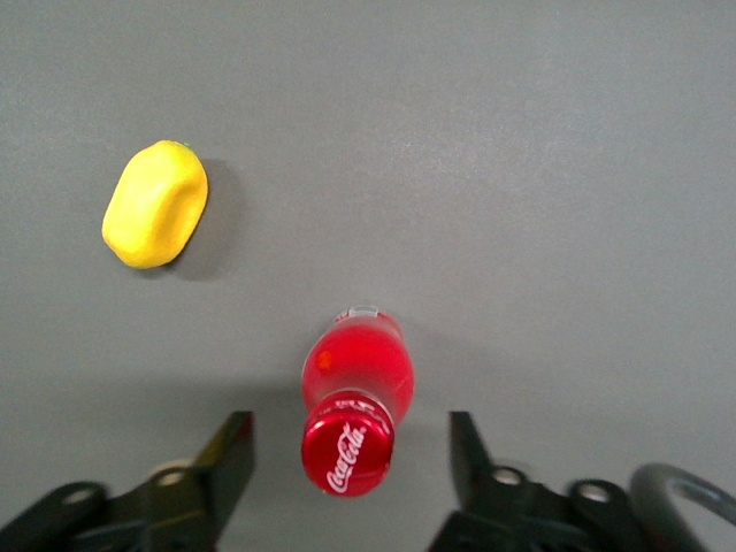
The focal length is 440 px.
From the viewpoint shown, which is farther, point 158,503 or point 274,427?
point 274,427

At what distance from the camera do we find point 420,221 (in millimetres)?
304

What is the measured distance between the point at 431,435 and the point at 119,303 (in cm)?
23.4

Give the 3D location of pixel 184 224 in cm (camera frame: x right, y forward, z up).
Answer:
(-11.8, 27.7, 3.3)

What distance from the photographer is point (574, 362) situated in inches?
12.21

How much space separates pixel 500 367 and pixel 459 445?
0.649 ft

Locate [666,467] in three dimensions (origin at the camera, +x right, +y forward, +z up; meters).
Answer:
(0.210, 0.314, -0.137)

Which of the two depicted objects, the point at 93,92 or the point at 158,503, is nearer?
the point at 158,503

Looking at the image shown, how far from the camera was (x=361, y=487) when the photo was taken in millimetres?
116

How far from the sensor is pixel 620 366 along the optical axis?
1.021 feet

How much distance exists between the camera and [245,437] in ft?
0.45

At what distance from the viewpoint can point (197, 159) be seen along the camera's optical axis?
0.27m

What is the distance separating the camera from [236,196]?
0.30 m

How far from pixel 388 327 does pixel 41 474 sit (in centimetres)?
27.2

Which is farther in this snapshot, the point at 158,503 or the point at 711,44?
the point at 711,44

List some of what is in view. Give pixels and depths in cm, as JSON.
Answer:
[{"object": "upright coke bottle", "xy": [353, 411], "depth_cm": 11.2}]

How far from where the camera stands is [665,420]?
0.31 meters
